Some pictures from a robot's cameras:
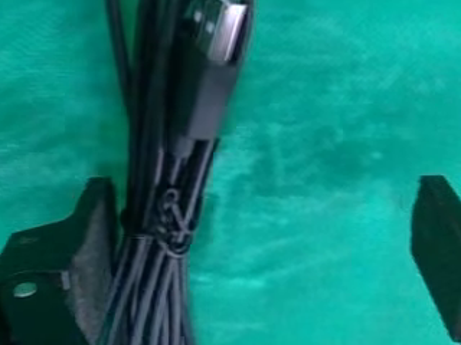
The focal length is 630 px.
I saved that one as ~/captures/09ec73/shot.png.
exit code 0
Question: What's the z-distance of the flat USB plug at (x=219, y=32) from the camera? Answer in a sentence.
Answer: The camera is 0.136 m from the flat USB plug at (x=219, y=32).

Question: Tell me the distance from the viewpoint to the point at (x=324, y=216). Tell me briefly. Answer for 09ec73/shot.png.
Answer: Depth: 0.165 m.

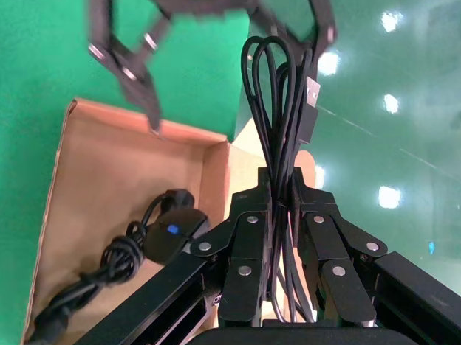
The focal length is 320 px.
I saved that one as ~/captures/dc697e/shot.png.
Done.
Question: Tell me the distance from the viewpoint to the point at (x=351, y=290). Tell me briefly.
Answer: 0.077 m or so.

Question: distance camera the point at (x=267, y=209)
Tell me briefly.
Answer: Looks like 0.119 m.

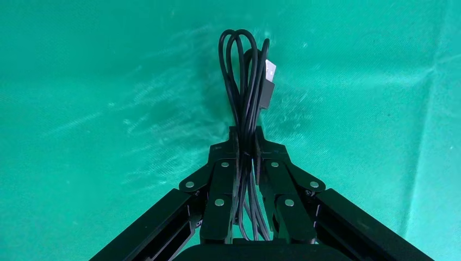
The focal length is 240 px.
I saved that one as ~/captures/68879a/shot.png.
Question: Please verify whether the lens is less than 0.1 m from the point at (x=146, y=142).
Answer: no

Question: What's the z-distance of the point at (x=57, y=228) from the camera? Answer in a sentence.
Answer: It's 0.187 m away.

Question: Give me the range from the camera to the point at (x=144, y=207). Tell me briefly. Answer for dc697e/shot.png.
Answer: Depth: 0.367 m.

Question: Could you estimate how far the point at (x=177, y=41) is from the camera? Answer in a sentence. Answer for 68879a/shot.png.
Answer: It's 0.157 m away.

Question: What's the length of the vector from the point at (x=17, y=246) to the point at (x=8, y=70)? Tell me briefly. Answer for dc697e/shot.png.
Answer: 0.164 m or so.

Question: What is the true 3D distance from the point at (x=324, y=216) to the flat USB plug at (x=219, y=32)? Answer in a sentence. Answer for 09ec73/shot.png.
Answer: I'd say 0.058 m.

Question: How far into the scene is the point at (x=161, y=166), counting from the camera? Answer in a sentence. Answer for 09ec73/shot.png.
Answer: I'd estimate 0.150 m.

